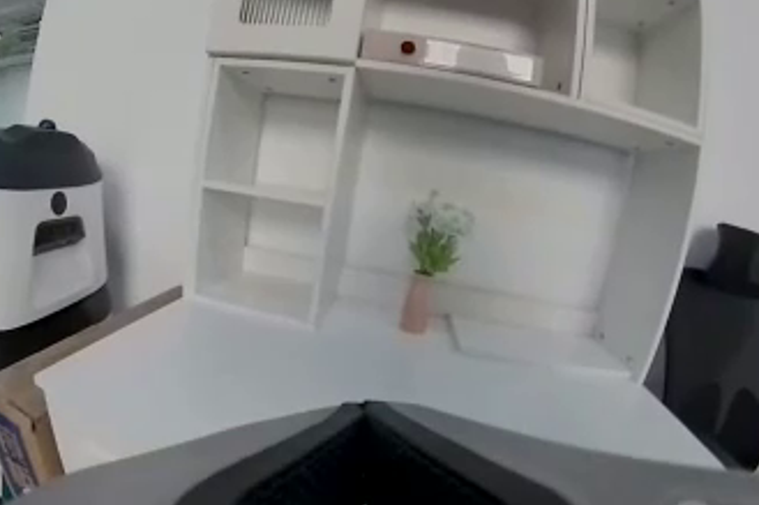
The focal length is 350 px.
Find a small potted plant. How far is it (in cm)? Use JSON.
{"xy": [437, 222], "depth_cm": 67.6}
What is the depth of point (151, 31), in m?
0.890
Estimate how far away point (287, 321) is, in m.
0.678
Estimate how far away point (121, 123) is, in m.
0.943
